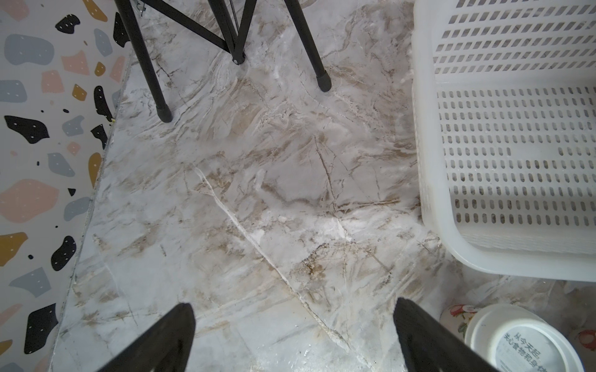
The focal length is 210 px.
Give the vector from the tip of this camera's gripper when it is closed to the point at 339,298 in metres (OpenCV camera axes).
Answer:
(0.052, 0.065, 0.149)

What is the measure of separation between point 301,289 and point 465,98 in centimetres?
31.3

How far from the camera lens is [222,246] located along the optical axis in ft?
0.89

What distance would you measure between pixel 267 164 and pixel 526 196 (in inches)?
12.32

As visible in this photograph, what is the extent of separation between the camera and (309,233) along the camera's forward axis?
263 millimetres

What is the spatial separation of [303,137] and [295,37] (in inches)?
6.40

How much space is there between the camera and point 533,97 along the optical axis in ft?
0.87

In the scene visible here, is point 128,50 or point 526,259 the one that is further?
point 128,50

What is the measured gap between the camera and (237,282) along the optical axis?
0.26 meters

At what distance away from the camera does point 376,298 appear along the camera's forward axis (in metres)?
0.24

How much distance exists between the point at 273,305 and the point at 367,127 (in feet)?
0.81

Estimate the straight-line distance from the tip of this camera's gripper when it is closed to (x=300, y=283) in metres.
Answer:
0.17

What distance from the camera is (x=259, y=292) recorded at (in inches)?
10.00

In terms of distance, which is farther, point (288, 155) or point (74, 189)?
point (74, 189)

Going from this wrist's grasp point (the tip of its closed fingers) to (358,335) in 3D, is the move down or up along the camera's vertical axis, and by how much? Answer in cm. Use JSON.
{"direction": "down", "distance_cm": 10.0}

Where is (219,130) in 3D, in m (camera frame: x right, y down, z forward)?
(-0.112, -0.086, 0.308)

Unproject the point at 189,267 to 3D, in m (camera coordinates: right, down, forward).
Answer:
(-0.137, 0.091, 0.269)

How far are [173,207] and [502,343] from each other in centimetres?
36.5

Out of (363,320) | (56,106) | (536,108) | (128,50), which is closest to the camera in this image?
(363,320)

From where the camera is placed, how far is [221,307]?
255mm

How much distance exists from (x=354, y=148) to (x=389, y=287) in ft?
0.54

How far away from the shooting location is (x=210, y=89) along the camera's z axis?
12.80 inches

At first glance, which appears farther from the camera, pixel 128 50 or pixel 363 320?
pixel 128 50

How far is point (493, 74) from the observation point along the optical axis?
0.27 metres

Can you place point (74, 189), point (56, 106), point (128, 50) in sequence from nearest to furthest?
1. point (56, 106)
2. point (74, 189)
3. point (128, 50)

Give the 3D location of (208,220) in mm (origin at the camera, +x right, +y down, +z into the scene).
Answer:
(-117, 36, 280)

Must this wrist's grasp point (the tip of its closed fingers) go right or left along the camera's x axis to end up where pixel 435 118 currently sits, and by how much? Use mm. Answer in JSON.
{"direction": "right", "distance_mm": 117}
